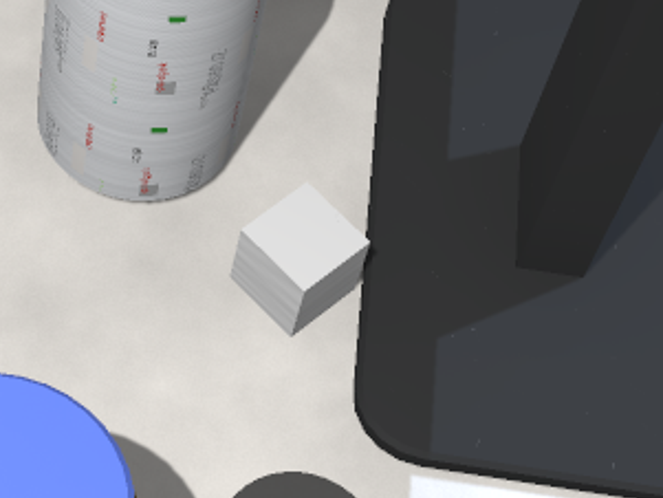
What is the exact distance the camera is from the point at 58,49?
2.426ft

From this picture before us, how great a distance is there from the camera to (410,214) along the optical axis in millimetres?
799

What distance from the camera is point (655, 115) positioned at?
711 millimetres

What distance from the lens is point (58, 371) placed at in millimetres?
751
